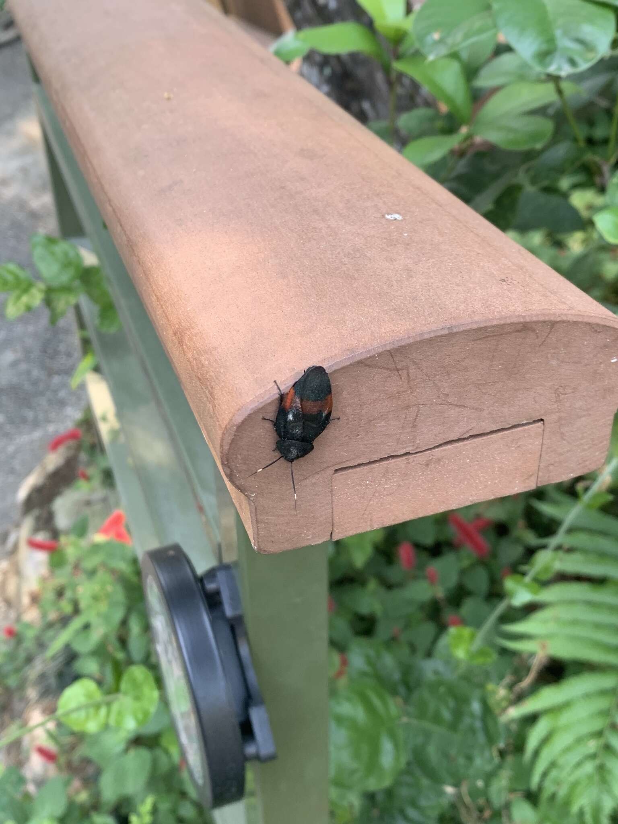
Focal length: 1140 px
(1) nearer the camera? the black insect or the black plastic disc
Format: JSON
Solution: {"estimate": "black insect"}
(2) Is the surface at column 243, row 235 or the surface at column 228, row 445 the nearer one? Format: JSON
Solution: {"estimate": "surface at column 228, row 445"}
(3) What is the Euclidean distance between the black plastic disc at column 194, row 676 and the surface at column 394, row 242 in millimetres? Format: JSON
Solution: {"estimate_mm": 133}
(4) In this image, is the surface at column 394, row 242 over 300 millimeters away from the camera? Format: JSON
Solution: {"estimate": false}
